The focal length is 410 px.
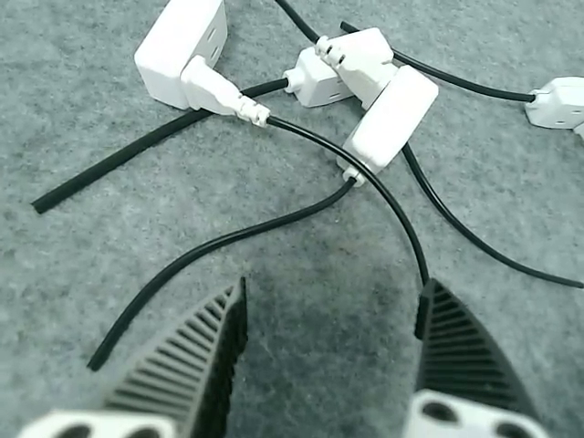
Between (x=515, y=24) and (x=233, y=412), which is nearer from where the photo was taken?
(x=233, y=412)

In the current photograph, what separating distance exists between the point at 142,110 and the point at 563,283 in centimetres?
22.6

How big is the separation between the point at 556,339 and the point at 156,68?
8.71 inches

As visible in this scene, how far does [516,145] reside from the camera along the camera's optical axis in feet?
0.840

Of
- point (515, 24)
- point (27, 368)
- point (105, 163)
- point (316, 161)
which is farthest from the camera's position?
point (515, 24)

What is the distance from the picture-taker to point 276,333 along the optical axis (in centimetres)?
16.3

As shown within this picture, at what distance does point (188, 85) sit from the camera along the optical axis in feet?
0.567

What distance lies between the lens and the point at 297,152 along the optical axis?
8.05 inches

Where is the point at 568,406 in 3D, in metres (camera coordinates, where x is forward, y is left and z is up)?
(0.185, -0.127, -0.084)

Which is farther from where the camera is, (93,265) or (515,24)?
(515,24)

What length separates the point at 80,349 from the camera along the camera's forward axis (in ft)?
0.466

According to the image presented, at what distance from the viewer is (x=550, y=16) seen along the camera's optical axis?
0.345 metres

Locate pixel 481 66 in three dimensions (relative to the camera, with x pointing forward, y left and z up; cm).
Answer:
(28.4, -13.2, 10.6)

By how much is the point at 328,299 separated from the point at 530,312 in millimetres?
105

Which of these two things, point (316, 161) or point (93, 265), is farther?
point (316, 161)

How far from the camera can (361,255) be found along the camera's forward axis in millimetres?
189

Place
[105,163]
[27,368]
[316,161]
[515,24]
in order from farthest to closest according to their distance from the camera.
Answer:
1. [515,24]
2. [316,161]
3. [105,163]
4. [27,368]

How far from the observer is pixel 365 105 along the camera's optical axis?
0.669 ft

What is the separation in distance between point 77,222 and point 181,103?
2.72 inches

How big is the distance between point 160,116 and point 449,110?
0.170 metres

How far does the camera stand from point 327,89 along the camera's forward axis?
208mm

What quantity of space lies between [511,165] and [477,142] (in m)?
0.024

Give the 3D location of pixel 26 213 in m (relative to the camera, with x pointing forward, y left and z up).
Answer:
(0.157, 0.100, 0.003)
